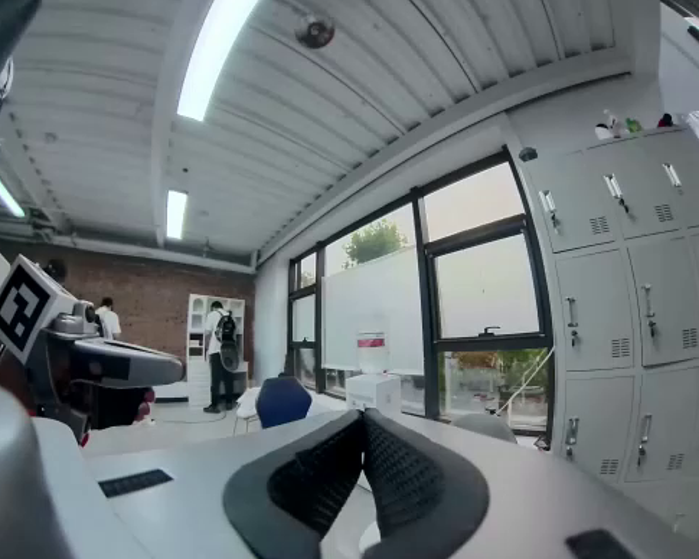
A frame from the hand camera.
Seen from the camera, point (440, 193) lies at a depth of 6.6 feet.
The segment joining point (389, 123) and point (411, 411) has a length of 9.0 feet.
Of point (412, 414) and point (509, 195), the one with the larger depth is point (412, 414).
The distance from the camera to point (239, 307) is 13.4 feet.
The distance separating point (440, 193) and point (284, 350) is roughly 11.1 feet.
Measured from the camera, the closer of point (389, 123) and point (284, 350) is point (389, 123).
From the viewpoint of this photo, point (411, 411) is 5.9 feet away.
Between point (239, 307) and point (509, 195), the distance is 14.8 feet.
